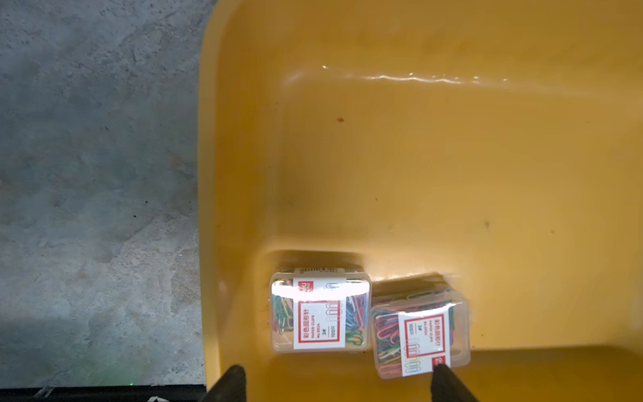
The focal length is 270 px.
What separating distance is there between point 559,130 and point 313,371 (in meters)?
0.251

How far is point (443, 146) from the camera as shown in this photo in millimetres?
197

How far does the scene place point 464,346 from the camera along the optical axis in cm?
18.0

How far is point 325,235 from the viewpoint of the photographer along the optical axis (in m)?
0.201

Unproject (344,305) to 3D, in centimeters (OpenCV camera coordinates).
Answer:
(1.6, 6.7, 17.9)

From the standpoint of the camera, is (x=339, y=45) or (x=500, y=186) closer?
(x=339, y=45)

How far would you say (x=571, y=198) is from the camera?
0.650 ft

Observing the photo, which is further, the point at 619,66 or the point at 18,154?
the point at 18,154

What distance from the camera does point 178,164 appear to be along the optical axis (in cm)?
20.1

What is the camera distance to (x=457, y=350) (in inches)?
7.10

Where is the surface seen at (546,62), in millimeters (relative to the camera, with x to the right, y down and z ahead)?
(149, -85, 175)

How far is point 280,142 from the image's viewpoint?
0.648 ft

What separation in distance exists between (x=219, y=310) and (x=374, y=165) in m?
0.133

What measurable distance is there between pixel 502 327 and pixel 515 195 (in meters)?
0.099

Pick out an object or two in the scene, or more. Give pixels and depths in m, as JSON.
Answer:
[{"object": "shallow yellow-orange plastic tray", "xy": [499, 163], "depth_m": 0.197}]

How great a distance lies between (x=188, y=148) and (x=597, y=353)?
35.8 centimetres

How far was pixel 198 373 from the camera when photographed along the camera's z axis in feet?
0.680
